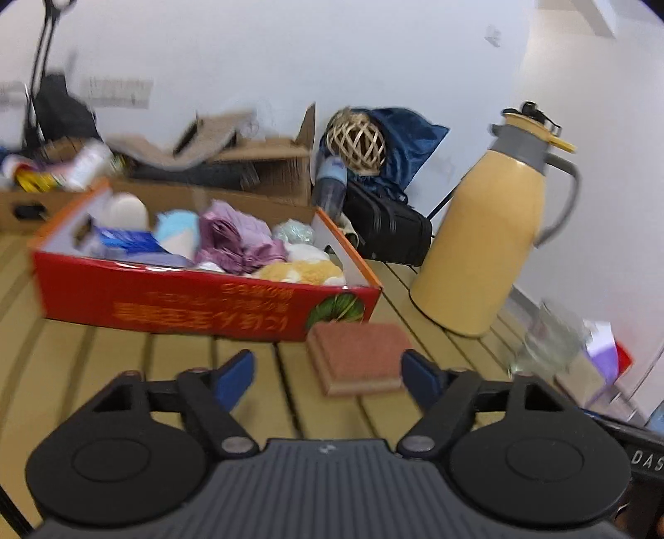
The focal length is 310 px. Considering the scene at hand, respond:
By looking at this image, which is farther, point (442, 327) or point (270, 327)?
point (442, 327)

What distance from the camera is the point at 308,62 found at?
2.619ft

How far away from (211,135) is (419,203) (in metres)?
0.887

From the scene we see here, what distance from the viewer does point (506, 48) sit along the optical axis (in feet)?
3.013

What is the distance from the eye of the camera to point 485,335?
1.389 feet

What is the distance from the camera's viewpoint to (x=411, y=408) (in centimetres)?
25.9

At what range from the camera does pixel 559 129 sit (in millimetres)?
821

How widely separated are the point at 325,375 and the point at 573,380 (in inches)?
14.61

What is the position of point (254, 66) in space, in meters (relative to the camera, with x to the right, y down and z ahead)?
(-0.225, -0.644, 0.756)

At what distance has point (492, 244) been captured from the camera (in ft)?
1.144

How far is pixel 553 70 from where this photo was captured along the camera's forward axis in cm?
84.8

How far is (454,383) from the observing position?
0.089 meters

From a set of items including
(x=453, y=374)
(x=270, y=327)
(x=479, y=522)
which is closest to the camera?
(x=479, y=522)

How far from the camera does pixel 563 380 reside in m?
0.340

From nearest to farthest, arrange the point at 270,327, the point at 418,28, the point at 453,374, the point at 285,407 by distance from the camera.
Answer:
the point at 453,374, the point at 285,407, the point at 270,327, the point at 418,28

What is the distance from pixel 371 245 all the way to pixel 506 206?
0.870ft

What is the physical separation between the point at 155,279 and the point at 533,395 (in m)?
0.243

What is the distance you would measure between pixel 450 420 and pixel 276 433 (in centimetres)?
16.8

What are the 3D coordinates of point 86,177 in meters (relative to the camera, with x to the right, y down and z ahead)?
(-0.317, -0.133, 0.297)

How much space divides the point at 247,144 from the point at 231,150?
26.2cm

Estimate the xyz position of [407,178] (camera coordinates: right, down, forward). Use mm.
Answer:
(240, -310, 894)

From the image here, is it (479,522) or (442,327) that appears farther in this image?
(442,327)

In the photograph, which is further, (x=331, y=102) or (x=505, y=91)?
(x=505, y=91)
